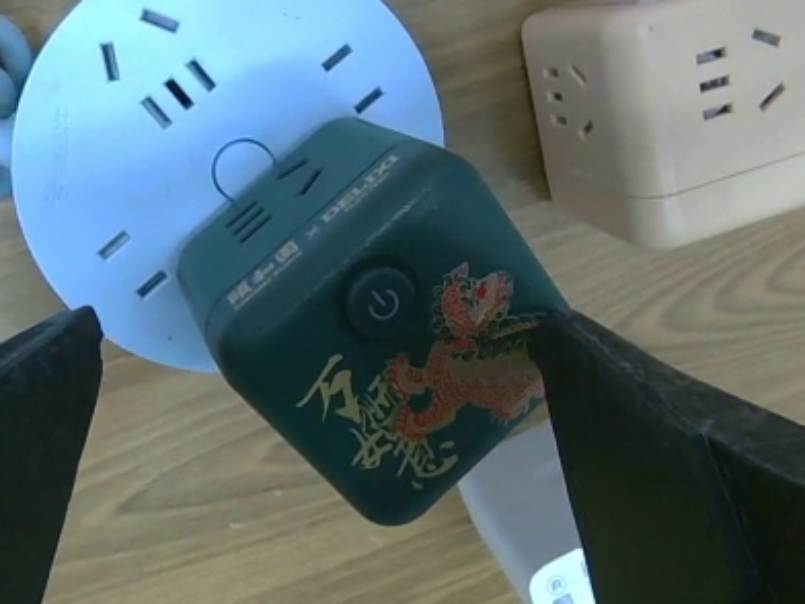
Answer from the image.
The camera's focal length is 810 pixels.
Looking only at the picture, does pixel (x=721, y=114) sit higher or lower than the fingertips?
Higher.
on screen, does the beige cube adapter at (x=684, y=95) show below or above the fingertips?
Above.
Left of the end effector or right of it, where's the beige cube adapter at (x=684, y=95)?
right
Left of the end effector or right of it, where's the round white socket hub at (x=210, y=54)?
left
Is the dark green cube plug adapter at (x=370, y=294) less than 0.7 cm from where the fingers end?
No.
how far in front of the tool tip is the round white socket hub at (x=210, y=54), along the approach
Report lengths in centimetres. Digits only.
6.1
